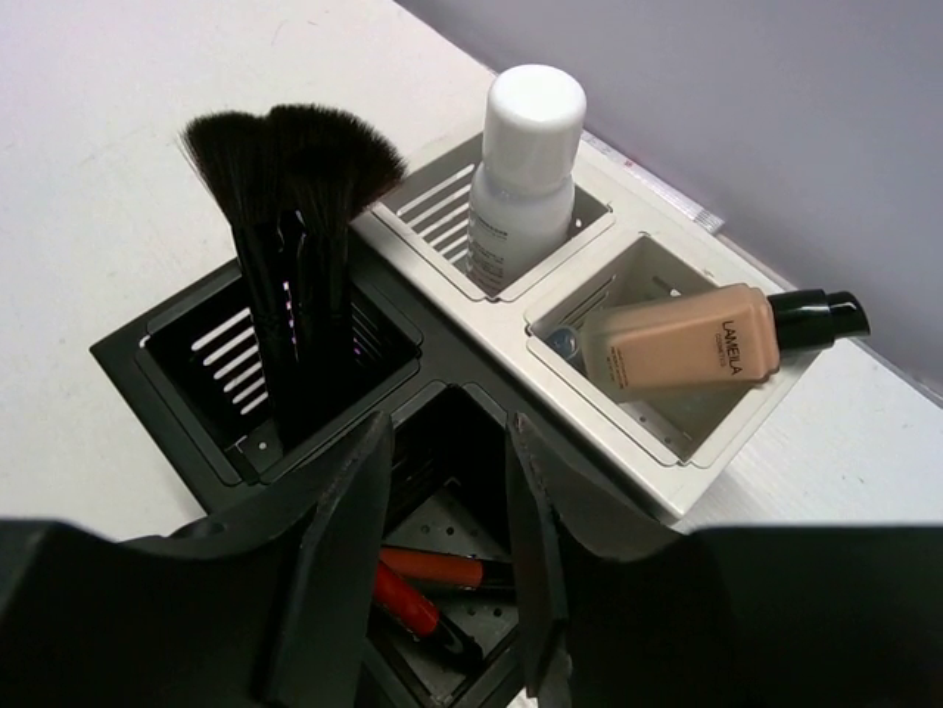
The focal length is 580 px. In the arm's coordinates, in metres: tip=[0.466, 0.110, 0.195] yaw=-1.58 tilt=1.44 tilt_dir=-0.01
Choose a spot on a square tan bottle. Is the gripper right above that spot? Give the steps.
Square tan bottle: at (725, 335)
Spot straight below the gripper: (444, 543)
Offset right in the picture ≈ 0.099 m
Offset up in the picture ≈ 0.054 m
Picture right, in the arm's axes = (cos(yaw), sin(yaw)) = (cos(-1.58), sin(-1.58)) = (-0.009, -1.000)
Picture up, in the arm's axes = (-sin(yaw), cos(yaw)) = (1.000, -0.009)
Move = offset right × picture right + offset up × picture up = 0.099 × (-0.009, -1.000) + 0.054 × (1.000, -0.009) = (0.053, -0.099) m
Goal = tip + move = (0.466, 0.110) + (0.053, -0.099) = (0.519, 0.011) m
Length of the move = √(0.053² + (-0.099)²) = 0.112 m
Lined up (within 0.02 m)? 0.112 ≥ 0.02, so no
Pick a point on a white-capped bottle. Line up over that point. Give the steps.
White-capped bottle: at (522, 195)
Spot straight below the gripper: (444, 543)
Offset right in the picture ≈ 0.026 m
Offset up in the picture ≈ 0.108 m
Picture right, in the arm's axes = (cos(yaw), sin(yaw)) = (cos(-1.58), sin(-1.58)) = (-0.009, -1.000)
Picture up, in the arm's axes = (-sin(yaw), cos(yaw)) = (1.000, -0.009)
Move = offset right × picture right + offset up × picture up = 0.026 × (-0.009, -1.000) + 0.108 × (1.000, -0.009) = (0.108, -0.027) m
Goal = tip + move = (0.466, 0.110) + (0.108, -0.027) = (0.574, 0.083) m
Length of the move = √(0.108² + (-0.027)²) = 0.111 m
Lined up already (within 0.02 m)? 0.111 ≥ 0.02, so no
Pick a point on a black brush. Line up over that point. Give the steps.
Black brush: at (230, 146)
Spot straight below the gripper: (444, 543)
Offset right in the picture ≈ -0.080 m
Offset up in the picture ≈ 0.105 m
Picture right, in the arm's axes = (cos(yaw), sin(yaw)) = (cos(-1.58), sin(-1.58)) = (-0.009, -1.000)
Picture up, in the arm's axes = (-sin(yaw), cos(yaw)) = (1.000, -0.009)
Move = offset right × picture right + offset up × picture up = -0.080 × (-0.009, -1.000) + 0.105 × (1.000, -0.009) = (0.106, 0.079) m
Goal = tip + move = (0.466, 0.110) + (0.106, 0.079) = (0.572, 0.189) m
Length of the move = √(0.106² + 0.079²) = 0.132 m
Lined up already (within 0.02 m)? 0.132 ≥ 0.02, so no
